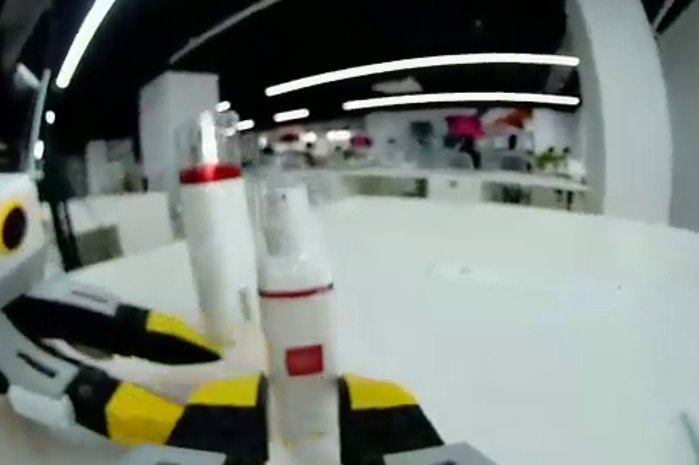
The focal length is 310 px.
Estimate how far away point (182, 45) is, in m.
3.426
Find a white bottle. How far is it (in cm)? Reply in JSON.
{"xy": [215, 209], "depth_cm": 19.1}
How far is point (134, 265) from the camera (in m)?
0.425
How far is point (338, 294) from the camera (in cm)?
29.2
